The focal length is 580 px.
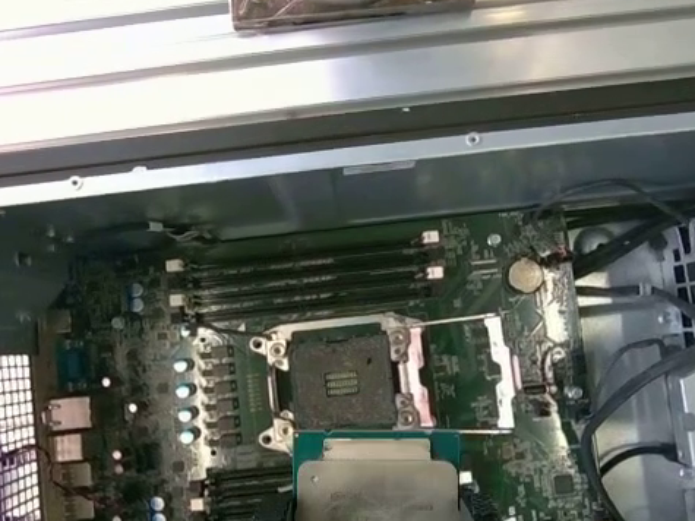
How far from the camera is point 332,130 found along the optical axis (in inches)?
7.91

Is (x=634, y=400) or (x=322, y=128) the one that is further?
(x=634, y=400)

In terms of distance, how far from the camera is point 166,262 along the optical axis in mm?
347

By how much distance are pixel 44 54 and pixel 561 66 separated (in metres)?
0.342

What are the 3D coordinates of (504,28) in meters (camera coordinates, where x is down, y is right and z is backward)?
(-0.152, 0.103, -0.390)

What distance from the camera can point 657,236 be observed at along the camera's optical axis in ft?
1.177

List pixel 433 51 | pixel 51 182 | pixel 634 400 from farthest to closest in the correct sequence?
pixel 433 51 > pixel 634 400 > pixel 51 182

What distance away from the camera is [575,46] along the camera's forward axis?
38.7cm

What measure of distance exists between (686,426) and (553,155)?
13.5 centimetres

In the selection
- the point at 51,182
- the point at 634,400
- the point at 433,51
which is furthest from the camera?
the point at 433,51

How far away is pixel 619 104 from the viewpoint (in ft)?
0.663

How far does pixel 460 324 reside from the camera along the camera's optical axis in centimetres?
34.0

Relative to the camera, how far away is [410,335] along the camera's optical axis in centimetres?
33.2

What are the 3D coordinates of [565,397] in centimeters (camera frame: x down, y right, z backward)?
(8.0, 12.7, -33.4)

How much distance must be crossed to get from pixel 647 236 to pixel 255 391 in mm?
252

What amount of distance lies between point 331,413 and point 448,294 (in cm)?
9.7

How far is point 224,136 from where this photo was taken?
201mm

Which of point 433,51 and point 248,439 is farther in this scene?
point 433,51

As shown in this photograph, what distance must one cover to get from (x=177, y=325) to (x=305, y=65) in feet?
0.617

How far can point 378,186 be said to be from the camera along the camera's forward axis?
27.3 cm

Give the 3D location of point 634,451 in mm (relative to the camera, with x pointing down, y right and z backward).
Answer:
(111, 168, -332)

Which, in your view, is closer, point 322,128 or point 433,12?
point 322,128

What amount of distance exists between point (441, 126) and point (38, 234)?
0.195 meters
